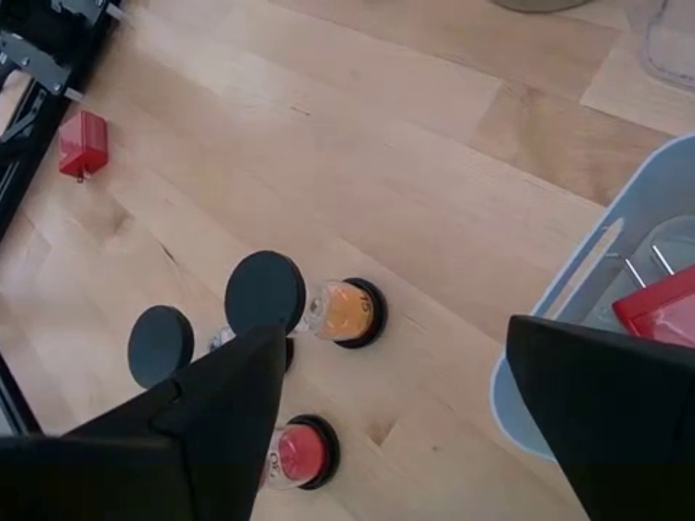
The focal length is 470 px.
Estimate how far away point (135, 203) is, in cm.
45.6
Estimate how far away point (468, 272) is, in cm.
28.2
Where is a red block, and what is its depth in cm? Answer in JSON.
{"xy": [81, 159], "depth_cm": 48.6}
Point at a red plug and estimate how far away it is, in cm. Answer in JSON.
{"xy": [689, 311], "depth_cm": 19.8}
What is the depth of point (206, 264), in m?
0.392
